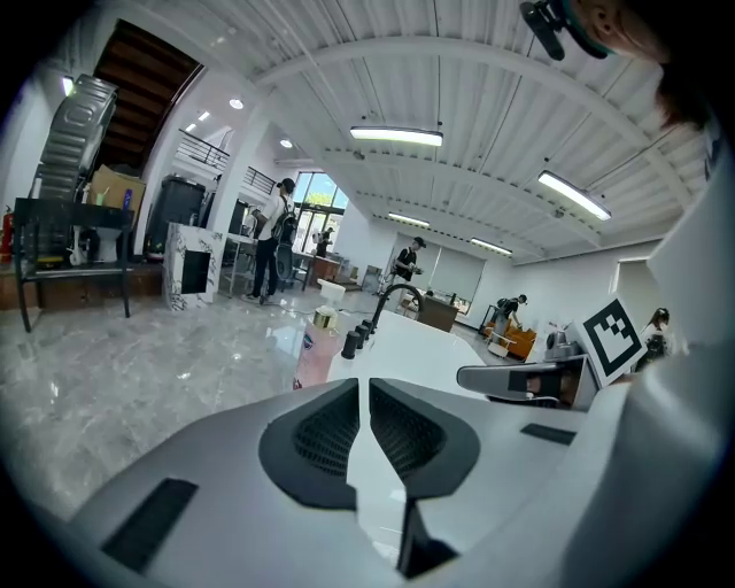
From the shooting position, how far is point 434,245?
14.895 feet

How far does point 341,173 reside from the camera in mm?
3544

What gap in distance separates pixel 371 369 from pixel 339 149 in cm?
360.5

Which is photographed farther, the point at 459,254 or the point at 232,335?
the point at 459,254

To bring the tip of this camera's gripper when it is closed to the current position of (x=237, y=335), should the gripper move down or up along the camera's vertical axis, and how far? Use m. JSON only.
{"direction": "down", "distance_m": 0.312}

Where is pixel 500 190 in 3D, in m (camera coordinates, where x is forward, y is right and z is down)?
(2.030, 2.092, -1.580)

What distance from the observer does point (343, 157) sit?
2728 mm

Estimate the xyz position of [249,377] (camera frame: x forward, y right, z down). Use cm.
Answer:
(92.2, -72.2, 53.7)

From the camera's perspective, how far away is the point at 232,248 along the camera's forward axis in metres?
2.154

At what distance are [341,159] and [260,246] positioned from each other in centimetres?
226.2

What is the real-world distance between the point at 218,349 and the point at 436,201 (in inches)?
174.42

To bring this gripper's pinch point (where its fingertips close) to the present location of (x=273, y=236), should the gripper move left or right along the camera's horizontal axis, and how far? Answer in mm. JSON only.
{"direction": "left", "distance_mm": 1076}

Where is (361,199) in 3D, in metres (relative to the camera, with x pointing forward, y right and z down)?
(4.646, -0.076, -2.696)

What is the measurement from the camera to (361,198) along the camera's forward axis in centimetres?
460.0

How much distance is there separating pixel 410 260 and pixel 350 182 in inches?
100.69

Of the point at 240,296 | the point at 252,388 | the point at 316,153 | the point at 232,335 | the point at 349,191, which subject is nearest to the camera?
the point at 252,388

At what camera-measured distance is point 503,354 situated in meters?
2.952

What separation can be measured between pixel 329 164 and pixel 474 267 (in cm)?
442.2

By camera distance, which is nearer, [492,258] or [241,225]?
[241,225]

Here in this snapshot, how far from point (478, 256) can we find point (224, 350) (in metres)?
5.496

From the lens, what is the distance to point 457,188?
8.880ft

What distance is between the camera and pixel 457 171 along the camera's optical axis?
7.198 feet

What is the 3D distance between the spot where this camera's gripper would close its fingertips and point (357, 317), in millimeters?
2860

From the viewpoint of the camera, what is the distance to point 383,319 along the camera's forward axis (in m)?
1.160

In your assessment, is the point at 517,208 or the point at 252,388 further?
the point at 517,208

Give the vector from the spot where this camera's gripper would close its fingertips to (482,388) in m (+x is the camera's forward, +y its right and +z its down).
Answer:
(0.028, 0.109, 0.041)

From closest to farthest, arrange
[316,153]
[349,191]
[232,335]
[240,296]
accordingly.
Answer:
[232,335] → [240,296] → [316,153] → [349,191]
